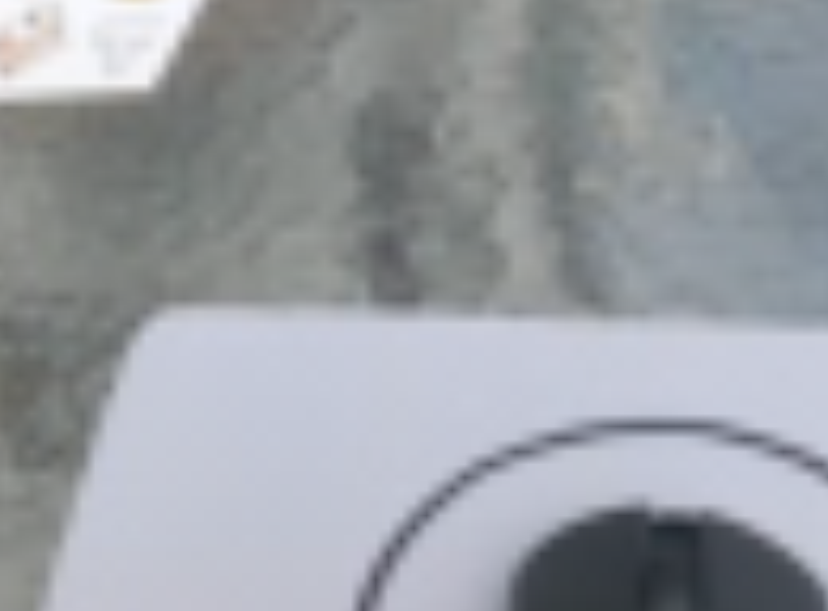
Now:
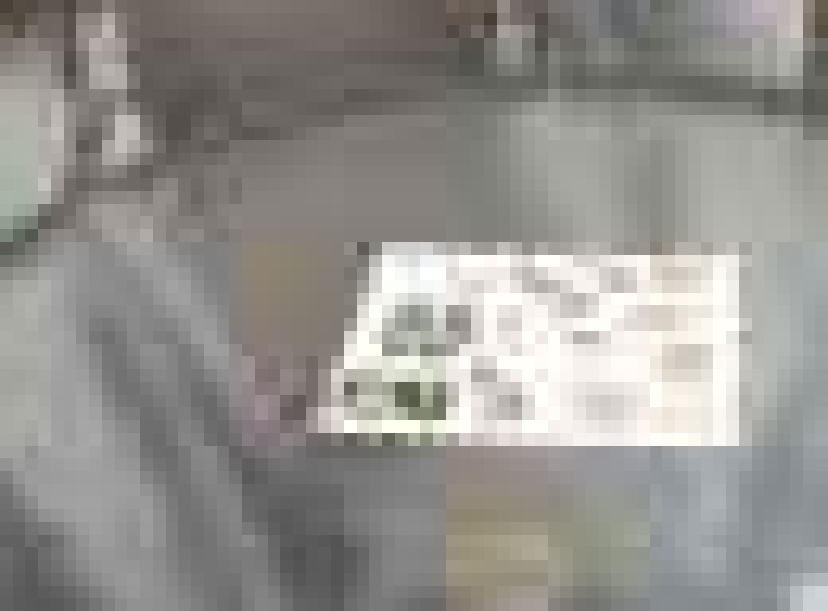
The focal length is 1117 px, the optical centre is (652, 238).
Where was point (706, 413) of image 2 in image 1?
[138, 44]
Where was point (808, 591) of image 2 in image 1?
[156, 326]
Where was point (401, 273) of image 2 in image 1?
out of view
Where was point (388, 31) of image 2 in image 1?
out of view
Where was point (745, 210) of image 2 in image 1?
out of view
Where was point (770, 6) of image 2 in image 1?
out of view
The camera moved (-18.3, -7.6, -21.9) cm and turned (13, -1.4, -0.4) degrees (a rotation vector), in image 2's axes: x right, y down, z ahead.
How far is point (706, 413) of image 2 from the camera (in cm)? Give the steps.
Same point in image 1: (138, 44)
Lens distortion: too large to triangulate
Estimated depth ≈ 56.3 cm
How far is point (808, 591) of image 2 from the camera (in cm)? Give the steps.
Same point in image 1: (156, 326)
Lens distortion: too large to triangulate
Estimated depth ≈ 47.2 cm
